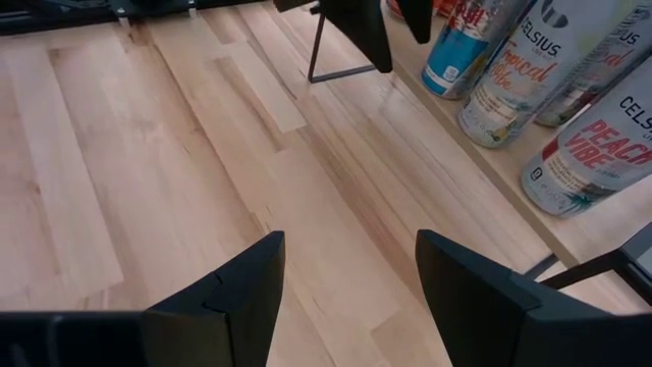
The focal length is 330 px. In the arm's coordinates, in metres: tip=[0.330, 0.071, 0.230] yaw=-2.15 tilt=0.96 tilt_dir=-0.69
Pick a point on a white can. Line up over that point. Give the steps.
White can: at (594, 161)
Spot straight below the gripper: (291, 351)
Gap right in the image ≈ 0.185 m
Gap up in the image ≈ 0.096 m
Image right, in the arm's axes = (cos(yaw), sin(yaw)) = (cos(-2.15), sin(-2.15)) = (-0.547, -0.837)
Image up, in the arm's axes = (-sin(yaw), cos(yaw)) = (0.837, -0.547)
Move = gap right × image right + gap up × image up = 0.185 × (-0.547, -0.837) + 0.096 × (0.837, -0.547) = (-0.021, -0.207) m
Target = tip + move = (0.330, 0.071) + (-0.021, -0.207) = (0.309, -0.136) m
Distance to move = √((-0.021)² + (-0.207)²) = 0.208 m
Lined up already (within 0.02 m)? 0.208 ≥ 0.02, so no
